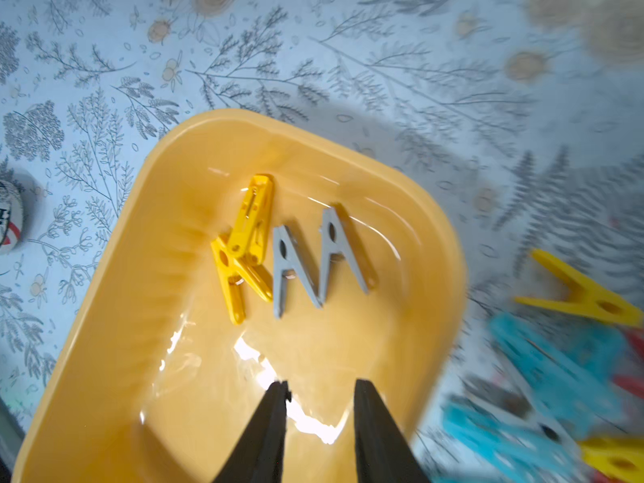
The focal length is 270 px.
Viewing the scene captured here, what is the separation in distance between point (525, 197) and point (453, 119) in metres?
0.06

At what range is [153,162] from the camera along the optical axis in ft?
0.46

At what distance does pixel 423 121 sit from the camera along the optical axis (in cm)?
17.9

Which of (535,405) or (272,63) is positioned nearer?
(535,405)

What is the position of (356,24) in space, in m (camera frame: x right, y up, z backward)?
(0.025, 0.146, -0.195)

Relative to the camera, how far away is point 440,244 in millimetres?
109

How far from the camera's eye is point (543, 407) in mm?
137

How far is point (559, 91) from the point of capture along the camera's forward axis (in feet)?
0.54

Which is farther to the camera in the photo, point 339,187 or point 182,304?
point 182,304

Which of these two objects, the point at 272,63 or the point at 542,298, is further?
the point at 272,63

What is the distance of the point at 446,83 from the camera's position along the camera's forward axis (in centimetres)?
17.8

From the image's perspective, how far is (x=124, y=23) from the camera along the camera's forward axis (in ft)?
0.77

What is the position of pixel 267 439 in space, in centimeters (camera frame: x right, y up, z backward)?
(-1.3, -4.6, -6.7)

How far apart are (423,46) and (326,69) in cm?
6.7

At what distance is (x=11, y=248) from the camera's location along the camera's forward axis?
0.23 metres

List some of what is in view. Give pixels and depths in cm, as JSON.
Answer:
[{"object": "floral-print counter", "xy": [230, 63], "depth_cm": 21.2}, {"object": "glossy yellow-orange storage box", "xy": [137, 292], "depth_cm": 15.9}]

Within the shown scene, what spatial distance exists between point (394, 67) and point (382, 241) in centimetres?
11.2

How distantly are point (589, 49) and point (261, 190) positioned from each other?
0.21 metres
